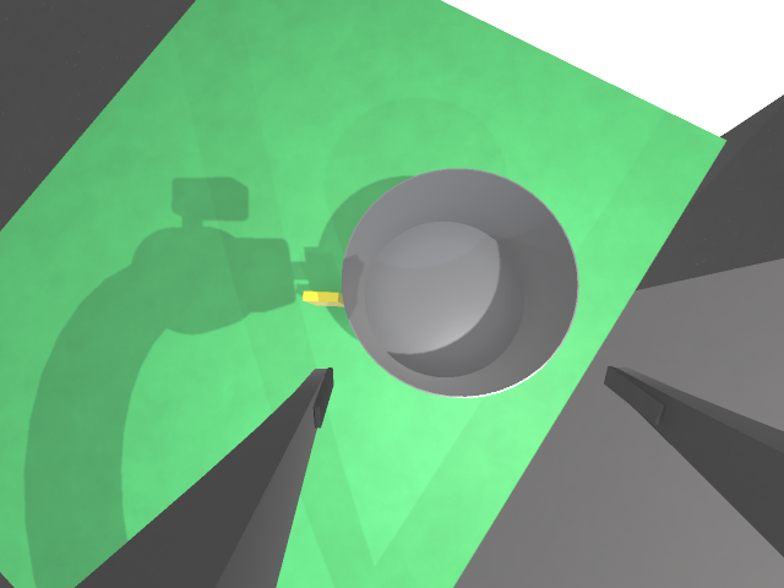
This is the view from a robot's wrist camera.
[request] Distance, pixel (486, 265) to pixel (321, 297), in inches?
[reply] 10
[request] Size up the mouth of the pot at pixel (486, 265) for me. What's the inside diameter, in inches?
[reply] 10
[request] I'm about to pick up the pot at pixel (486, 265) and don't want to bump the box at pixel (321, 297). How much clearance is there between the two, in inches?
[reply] 1
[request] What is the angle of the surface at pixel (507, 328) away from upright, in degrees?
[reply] 90
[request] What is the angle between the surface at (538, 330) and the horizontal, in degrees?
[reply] 90
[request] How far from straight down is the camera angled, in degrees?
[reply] 10
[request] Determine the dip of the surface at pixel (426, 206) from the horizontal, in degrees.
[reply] 90
